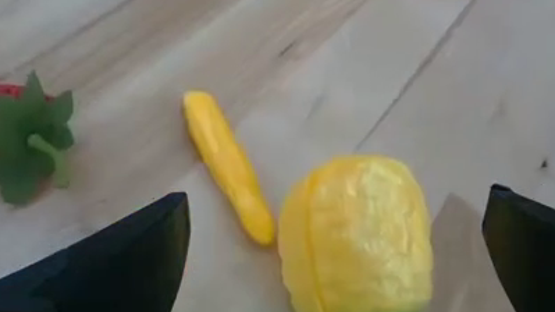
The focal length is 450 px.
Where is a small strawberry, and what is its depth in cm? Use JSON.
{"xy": [7, 134], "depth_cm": 13.3}
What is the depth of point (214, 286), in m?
0.152
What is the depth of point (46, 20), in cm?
18.5
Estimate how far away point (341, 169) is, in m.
0.137
